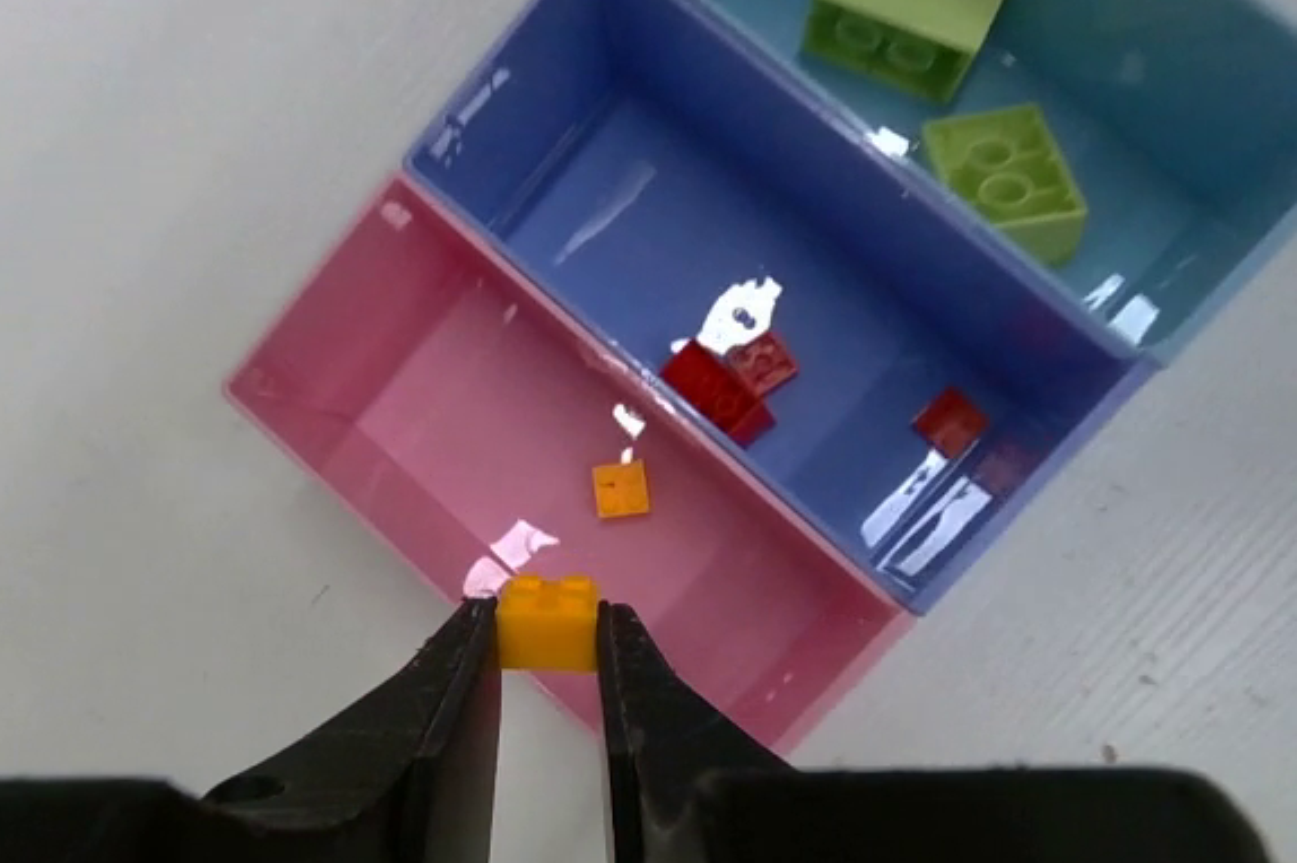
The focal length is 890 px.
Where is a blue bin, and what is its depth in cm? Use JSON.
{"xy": [651, 168], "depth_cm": 27.6}
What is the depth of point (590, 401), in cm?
28.1
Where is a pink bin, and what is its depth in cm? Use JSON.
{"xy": [430, 387], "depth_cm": 28.9}
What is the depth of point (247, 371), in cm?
22.8
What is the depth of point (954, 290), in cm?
22.9
